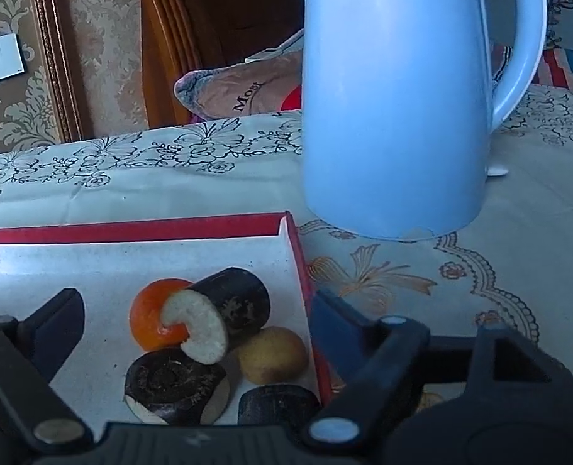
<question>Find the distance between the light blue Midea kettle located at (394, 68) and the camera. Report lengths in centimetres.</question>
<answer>27.7 centimetres</answer>
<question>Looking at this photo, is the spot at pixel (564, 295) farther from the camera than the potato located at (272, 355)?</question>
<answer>Yes</answer>
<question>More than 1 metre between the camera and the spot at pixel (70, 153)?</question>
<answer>No</answer>
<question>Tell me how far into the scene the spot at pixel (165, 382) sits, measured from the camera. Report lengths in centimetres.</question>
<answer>18.6 centimetres</answer>
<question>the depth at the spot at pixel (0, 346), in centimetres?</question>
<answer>7.2 centimetres</answer>
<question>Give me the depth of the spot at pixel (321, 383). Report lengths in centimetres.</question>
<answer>18.5 centimetres</answer>
